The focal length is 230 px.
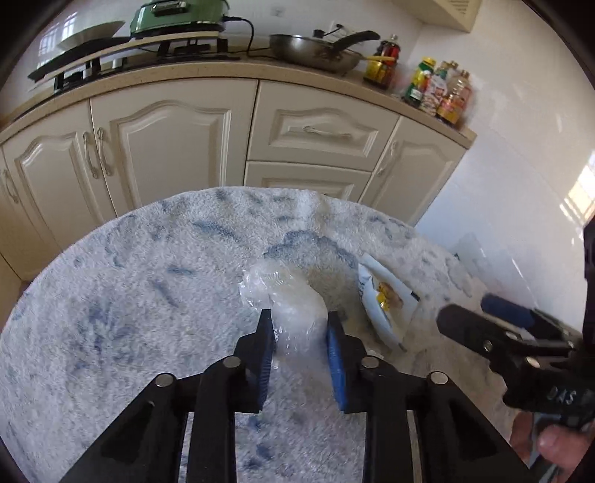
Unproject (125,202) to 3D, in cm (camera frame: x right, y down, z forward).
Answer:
(-42.7, -14.1, 44.3)

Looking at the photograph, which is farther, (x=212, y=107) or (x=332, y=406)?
(x=212, y=107)

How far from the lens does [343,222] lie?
0.169 meters

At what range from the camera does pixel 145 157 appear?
382 millimetres

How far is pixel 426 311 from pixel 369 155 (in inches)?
21.74

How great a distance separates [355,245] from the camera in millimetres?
156

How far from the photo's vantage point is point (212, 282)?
0.115m

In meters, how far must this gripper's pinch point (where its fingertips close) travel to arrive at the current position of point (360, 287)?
0.042

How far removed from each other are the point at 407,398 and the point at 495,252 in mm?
890

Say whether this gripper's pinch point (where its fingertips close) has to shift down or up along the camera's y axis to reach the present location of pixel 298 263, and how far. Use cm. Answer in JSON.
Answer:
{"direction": "up", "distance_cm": 3.2}

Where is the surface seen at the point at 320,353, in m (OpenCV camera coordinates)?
(0.011, 0.045, 0.104)

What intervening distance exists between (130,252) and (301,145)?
0.479m

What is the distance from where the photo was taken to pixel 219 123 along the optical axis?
0.392 metres

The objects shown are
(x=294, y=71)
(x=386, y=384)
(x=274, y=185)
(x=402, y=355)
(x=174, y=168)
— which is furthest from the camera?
(x=274, y=185)

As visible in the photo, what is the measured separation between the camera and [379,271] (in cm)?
14.4

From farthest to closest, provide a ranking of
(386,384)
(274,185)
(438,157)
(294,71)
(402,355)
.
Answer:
(438,157)
(274,185)
(294,71)
(402,355)
(386,384)

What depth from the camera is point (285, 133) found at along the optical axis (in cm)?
45.8

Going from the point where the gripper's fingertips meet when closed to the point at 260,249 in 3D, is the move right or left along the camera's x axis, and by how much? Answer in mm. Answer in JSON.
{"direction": "left", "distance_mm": 22}

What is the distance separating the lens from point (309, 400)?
0.296ft

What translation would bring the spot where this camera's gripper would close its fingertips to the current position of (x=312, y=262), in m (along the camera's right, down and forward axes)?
(0.009, -0.033, 0.009)

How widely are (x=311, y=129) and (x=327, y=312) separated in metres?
0.479

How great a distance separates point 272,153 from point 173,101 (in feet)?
0.842

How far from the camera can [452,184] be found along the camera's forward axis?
77.0 centimetres

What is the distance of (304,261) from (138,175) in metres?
0.490

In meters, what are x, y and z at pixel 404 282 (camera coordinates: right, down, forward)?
(0.073, 0.015, 0.147)

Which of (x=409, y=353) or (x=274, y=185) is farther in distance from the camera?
(x=274, y=185)

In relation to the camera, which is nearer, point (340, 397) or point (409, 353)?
point (340, 397)
